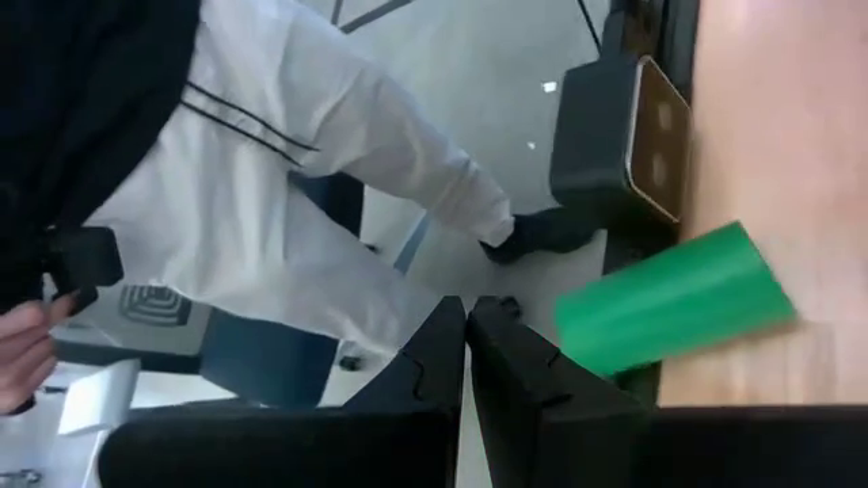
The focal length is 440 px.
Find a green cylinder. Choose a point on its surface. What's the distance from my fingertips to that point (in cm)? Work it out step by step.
Where the fingertips would meet: at (475, 315), depth ~ 10.9 cm
Green cylinder: at (697, 296), depth ~ 12.1 cm
Ahead = object depth - fingertip depth = 12.1 - 10.9 = 1.2 cm
Right of the fingertips ~ 6.3 cm
Down from the fingertips ~ -0.3 cm
Straight-line distance = sqrt(ahead**2 + right**2 + down**2) = sqrt(1.2**2 + 6.3**2 + (-0.3)**2) = 6.4 cm
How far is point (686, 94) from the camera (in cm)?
16.8
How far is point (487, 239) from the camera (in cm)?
102.5
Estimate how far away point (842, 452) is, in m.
0.035
